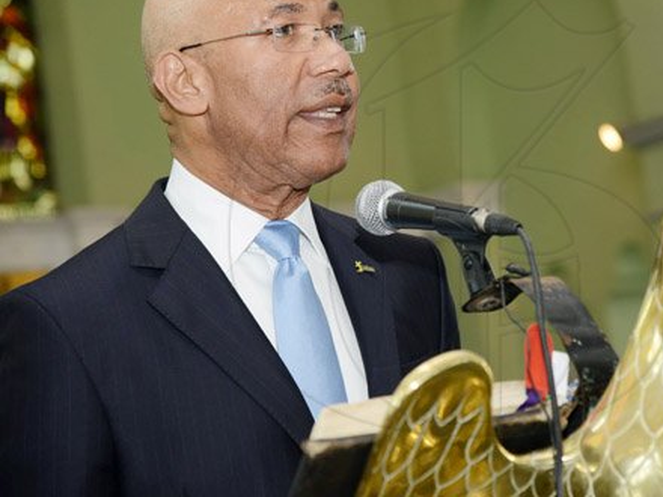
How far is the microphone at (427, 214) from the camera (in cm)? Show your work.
Edges: (355, 218), (518, 221)
Physical size across the view ≈ 12.8 cm
Size in the image = √((518 - 355)² + (221 - 218)²) = 163 px
Focal length ≈ 2720 px
Distance from the camera = focal length × physical size / size in the image = 2720 × 12.8 / 163 = 213.6 cm
